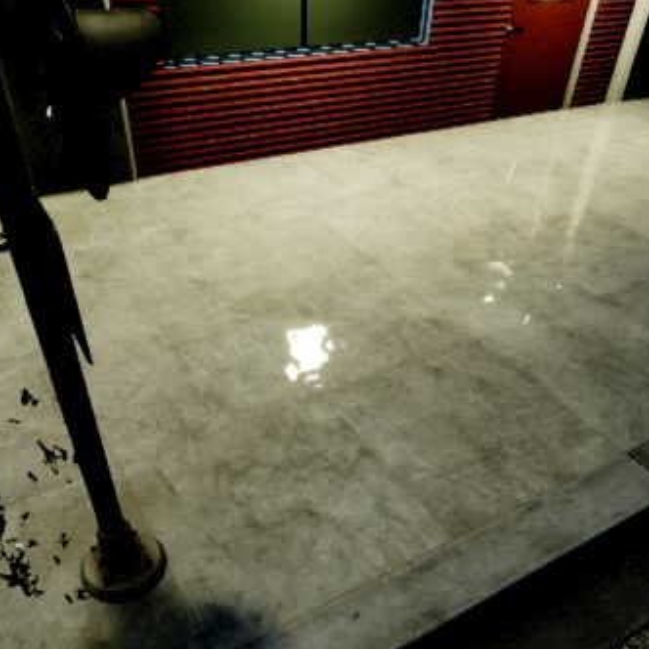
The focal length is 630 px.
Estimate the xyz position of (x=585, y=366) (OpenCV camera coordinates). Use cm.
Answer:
(173, 30, 416)

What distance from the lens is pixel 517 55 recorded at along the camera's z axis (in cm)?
869

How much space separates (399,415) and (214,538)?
4.44 feet

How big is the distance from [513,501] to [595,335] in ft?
6.06

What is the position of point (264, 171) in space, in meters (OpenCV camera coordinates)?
(-0.61, -1.52, 6.85)

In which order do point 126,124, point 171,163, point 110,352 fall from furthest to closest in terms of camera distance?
1. point 171,163
2. point 126,124
3. point 110,352

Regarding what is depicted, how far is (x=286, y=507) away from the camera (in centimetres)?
304

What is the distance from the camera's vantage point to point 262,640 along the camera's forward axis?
2.40 meters

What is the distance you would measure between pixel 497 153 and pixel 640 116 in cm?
288

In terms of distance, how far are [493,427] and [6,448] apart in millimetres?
2720

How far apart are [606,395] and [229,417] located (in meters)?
2.35

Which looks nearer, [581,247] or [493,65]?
[581,247]

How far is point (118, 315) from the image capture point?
175 inches

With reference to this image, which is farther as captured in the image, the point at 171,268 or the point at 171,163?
the point at 171,163

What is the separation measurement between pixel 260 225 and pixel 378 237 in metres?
1.04

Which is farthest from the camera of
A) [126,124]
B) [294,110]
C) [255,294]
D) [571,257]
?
[294,110]

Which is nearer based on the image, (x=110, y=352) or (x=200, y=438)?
(x=200, y=438)

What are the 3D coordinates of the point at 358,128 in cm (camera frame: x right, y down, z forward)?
(40, -221, 780)

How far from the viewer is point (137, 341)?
4.20 m

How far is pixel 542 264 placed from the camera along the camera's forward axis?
211 inches

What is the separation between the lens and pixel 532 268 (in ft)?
17.3

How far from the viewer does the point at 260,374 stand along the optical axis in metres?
3.95

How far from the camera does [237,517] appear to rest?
2.97 meters
